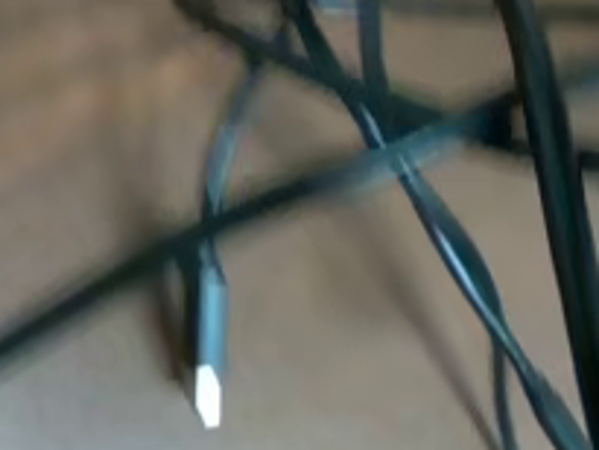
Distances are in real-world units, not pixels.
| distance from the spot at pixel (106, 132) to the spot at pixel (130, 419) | 7cm. |
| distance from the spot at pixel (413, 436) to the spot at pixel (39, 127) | 14cm. |
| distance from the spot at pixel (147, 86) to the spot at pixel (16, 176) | 4cm. |
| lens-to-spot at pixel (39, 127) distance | 24cm. |
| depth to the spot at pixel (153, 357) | 25cm. |
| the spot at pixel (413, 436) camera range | 29cm. |
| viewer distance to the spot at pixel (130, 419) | 24cm. |
